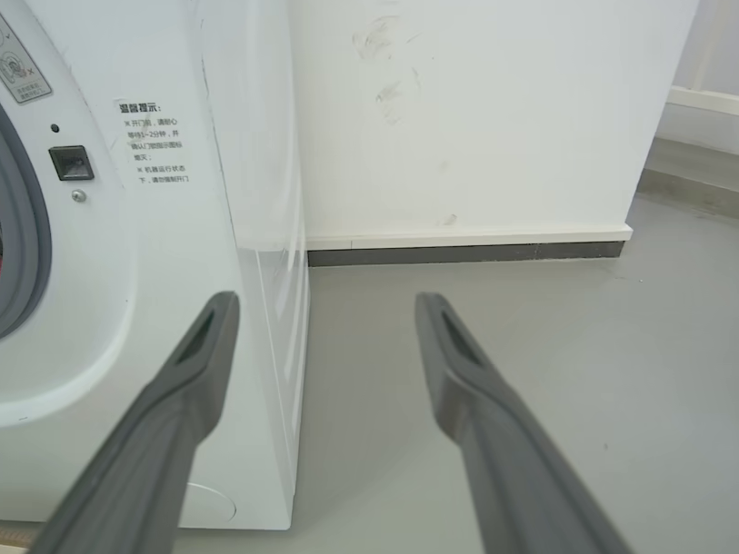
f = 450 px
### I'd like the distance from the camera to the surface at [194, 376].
Looking through the camera, the surface at [194, 376] is about 3.2 inches away.

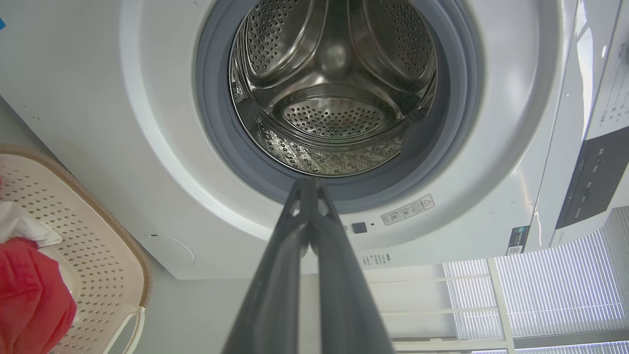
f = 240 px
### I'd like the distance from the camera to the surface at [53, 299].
Looking through the camera, the surface at [53, 299] is about 12.7 inches away.

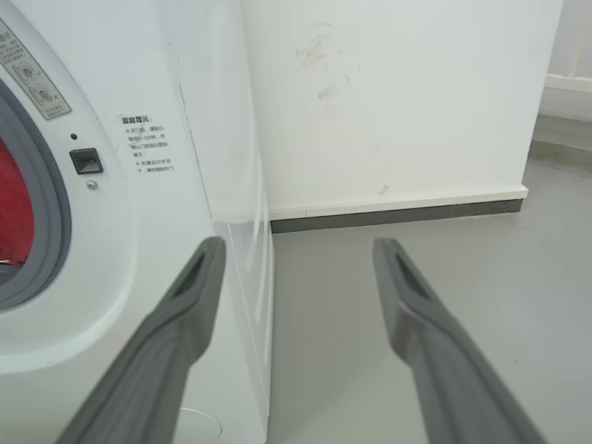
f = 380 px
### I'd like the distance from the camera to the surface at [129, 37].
Looking through the camera, the surface at [129, 37] is about 10.1 inches away.

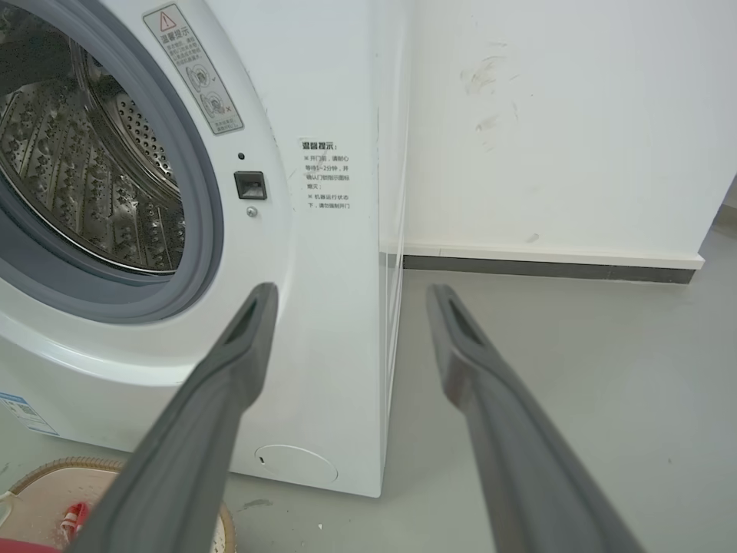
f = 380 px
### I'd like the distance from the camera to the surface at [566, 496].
Looking through the camera, the surface at [566, 496] is about 2.4 inches away.

